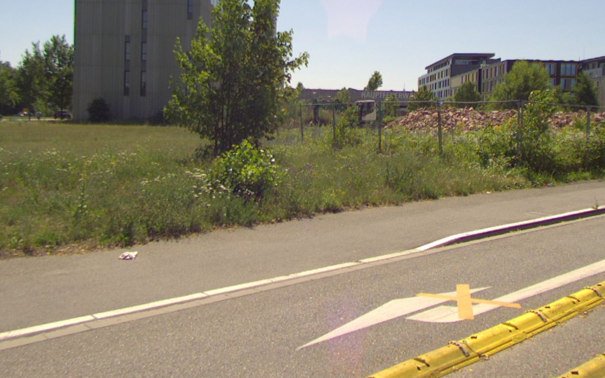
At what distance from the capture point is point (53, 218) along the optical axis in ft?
23.9

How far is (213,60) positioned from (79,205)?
824 centimetres

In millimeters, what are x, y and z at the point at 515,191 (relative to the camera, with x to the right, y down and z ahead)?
(4416, 50, 12179)

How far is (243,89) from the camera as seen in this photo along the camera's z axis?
1628cm

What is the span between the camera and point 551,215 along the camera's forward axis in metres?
9.39

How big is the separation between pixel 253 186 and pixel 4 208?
3418mm

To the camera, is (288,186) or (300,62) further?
(300,62)

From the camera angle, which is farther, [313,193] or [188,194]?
[313,193]

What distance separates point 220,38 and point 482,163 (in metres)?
8.23

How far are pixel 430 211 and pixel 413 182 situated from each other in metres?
1.72

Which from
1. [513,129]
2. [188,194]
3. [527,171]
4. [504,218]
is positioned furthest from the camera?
[513,129]

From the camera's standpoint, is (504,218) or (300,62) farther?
(300,62)

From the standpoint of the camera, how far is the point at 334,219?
28.6ft

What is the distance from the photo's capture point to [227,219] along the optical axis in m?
8.13

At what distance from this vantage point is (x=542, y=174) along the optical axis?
14102 mm

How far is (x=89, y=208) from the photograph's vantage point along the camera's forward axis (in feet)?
24.8

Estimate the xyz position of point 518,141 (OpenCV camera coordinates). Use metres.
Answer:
(5.45, -1.14, 14.69)

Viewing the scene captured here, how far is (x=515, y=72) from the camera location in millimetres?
71261

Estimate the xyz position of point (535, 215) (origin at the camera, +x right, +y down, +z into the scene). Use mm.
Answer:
(3717, 398, 9374)

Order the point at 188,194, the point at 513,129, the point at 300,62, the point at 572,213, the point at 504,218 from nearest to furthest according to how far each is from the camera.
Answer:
the point at 188,194
the point at 504,218
the point at 572,213
the point at 513,129
the point at 300,62

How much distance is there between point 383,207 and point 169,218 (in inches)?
150

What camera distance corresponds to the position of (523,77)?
2680 inches

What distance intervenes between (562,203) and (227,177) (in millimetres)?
6090
